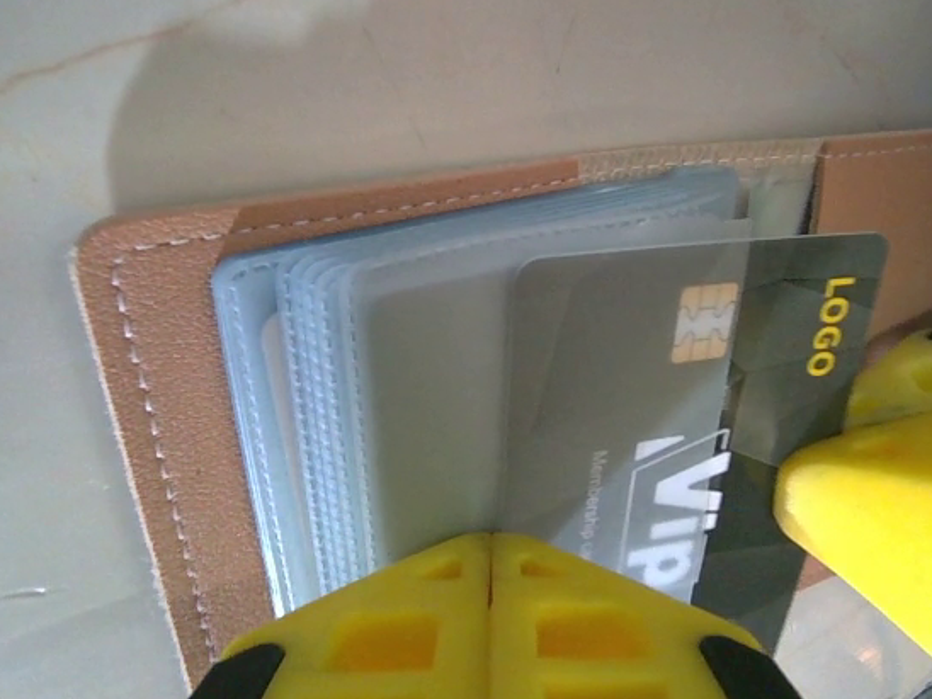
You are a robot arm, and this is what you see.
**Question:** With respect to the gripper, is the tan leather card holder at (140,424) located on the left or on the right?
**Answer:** left

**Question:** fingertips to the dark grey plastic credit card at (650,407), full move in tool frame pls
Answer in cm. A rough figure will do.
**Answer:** 2 centimetres right; 2 centimetres up; 1 centimetre forward

